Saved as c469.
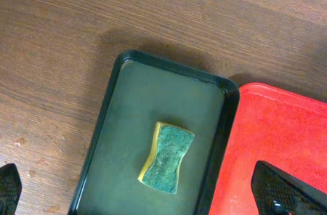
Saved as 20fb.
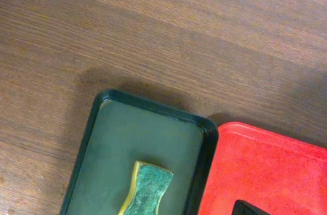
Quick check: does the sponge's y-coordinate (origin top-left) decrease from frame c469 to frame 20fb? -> No
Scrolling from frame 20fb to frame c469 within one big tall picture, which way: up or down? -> Down
